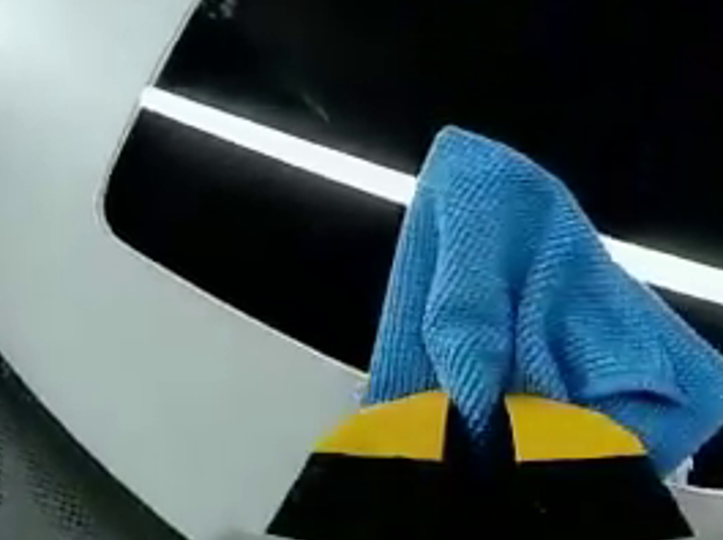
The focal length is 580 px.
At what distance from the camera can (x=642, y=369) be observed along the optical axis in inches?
4.08

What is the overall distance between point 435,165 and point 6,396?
0.711 feet

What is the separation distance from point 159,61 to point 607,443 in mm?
208

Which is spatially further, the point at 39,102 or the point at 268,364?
the point at 39,102

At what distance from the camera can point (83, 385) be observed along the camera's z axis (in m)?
0.200

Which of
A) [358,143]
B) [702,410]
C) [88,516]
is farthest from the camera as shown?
[88,516]

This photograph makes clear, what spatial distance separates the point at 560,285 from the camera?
0.111 metres

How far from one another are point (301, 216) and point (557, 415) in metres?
0.099

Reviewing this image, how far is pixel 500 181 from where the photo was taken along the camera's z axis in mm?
119

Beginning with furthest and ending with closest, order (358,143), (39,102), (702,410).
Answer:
(39,102)
(358,143)
(702,410)

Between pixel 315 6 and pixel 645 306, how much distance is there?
147 millimetres

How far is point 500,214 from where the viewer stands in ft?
0.383

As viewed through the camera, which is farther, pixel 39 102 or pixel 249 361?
pixel 39 102

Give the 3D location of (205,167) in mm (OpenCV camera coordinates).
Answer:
(-53, -33, 188)

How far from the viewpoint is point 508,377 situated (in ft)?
0.353

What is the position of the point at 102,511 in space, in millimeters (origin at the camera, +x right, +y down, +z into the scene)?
(-98, 95, 188)

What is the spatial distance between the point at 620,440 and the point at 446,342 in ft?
0.125

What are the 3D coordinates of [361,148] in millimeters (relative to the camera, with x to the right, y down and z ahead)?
(0, -35, 166)

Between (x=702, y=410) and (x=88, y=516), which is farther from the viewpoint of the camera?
(x=88, y=516)

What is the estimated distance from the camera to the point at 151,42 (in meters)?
0.223

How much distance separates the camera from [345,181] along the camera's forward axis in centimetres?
16.6

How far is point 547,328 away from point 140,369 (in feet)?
0.462

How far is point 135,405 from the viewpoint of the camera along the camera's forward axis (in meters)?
0.188
